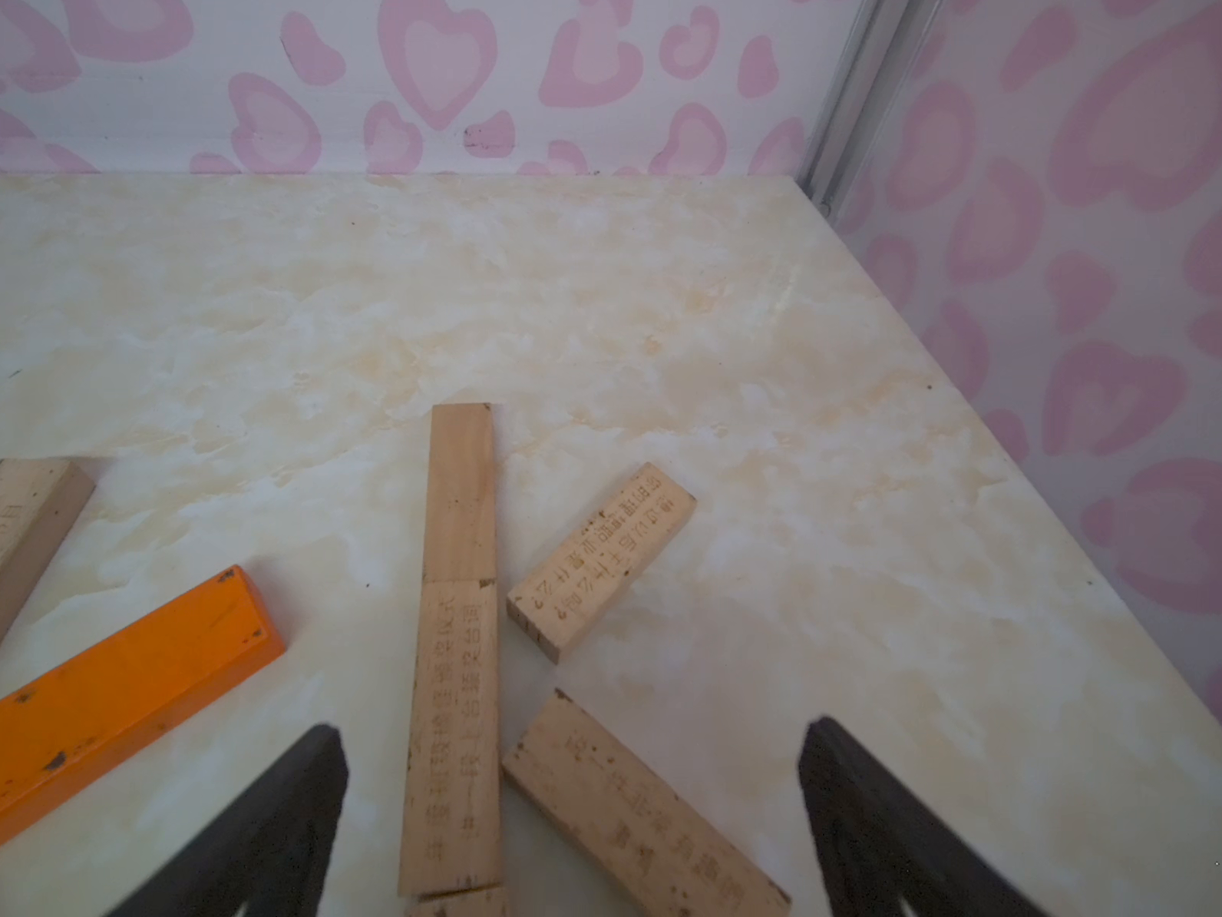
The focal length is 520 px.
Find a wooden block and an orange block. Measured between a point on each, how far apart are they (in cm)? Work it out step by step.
Wooden block: pixel (675, 864), depth ≈ 12.9 cm
Orange block: pixel (10, 765), depth ≈ 13.2 cm
Gap across the image ≈ 17.2 cm
Depth gap = 13.2 - 12.9 = 0.3 cm
Total distance = √(gap across the image² + depth gap²) = √(17.2² + 0.3²) = 17.2 cm
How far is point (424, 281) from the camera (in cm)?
28.5
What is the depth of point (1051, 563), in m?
0.209
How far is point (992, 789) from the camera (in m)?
0.158
